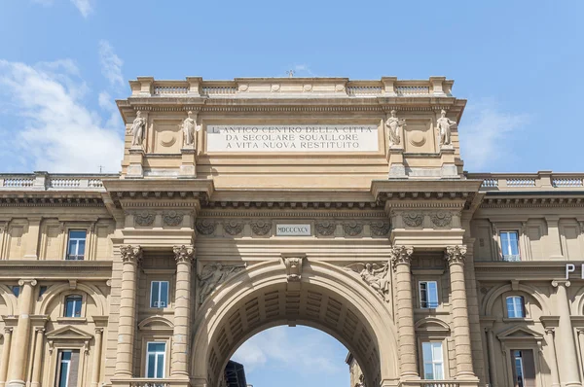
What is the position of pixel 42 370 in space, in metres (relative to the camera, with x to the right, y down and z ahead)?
(-11.73, 8.34, 39.19)

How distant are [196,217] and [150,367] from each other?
7159mm

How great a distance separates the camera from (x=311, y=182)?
40.6 metres

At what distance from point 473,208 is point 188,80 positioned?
15539 millimetres

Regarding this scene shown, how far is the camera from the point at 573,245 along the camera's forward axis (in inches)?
1628

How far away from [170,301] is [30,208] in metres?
9.29

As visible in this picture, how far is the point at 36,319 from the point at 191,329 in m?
7.96

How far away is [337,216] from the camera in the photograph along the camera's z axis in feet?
130

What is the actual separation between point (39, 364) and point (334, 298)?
14.2m

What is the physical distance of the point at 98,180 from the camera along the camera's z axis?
139 ft

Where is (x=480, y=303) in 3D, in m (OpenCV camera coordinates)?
(9.05, 5.31, 40.09)

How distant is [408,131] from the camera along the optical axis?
4159 cm

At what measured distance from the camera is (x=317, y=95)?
139ft

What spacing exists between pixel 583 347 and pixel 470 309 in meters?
5.87

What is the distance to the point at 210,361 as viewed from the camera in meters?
40.5

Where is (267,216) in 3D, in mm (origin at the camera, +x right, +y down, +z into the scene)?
(-1179, 1087, 39625)

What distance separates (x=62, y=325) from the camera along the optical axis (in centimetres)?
4003

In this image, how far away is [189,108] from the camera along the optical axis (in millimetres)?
41562
